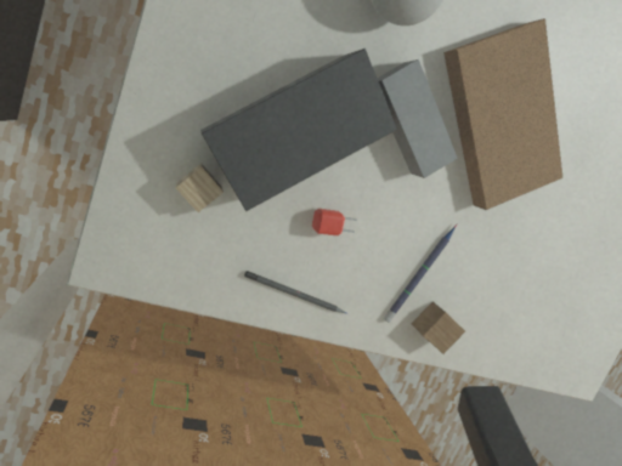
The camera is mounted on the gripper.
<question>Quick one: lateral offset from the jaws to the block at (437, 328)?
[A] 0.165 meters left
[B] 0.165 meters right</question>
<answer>[B] 0.165 meters right</answer>
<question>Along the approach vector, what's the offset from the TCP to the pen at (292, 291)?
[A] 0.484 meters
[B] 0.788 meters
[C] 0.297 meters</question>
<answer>[C] 0.297 meters</answer>
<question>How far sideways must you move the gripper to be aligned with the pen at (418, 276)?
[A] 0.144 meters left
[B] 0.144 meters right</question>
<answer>[B] 0.144 meters right</answer>
